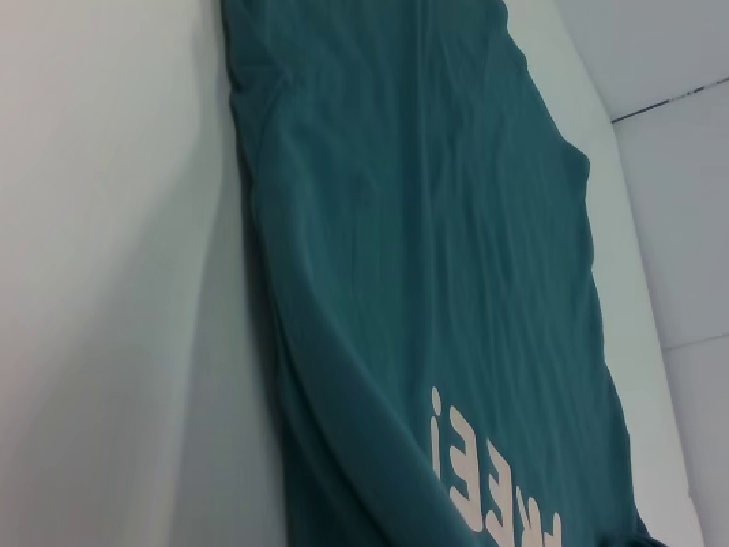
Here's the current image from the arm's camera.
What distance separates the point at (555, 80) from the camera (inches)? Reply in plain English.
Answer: That's 36.0 inches.
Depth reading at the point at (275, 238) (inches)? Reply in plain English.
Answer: It's roughly 11.2 inches from the lens.
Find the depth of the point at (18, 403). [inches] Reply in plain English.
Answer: 7.2 inches from the camera.
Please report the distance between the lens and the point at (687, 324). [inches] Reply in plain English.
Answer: 40.8 inches from the camera.
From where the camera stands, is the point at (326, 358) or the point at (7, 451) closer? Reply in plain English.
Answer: The point at (7, 451) is in front.
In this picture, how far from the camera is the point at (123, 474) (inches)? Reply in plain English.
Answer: The depth is 8.0 inches.
